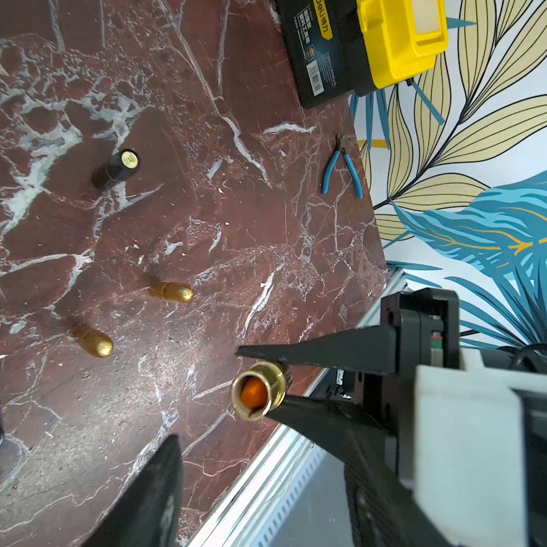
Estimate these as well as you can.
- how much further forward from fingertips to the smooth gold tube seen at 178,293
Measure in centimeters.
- 19.2 cm.
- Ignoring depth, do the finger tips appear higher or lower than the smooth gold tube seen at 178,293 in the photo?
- Lower.
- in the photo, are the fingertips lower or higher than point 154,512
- Higher.
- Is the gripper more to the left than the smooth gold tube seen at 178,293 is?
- Nope.
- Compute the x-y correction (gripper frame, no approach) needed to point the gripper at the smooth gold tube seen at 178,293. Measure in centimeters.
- 8.2 cm left, then 6.2 cm down.
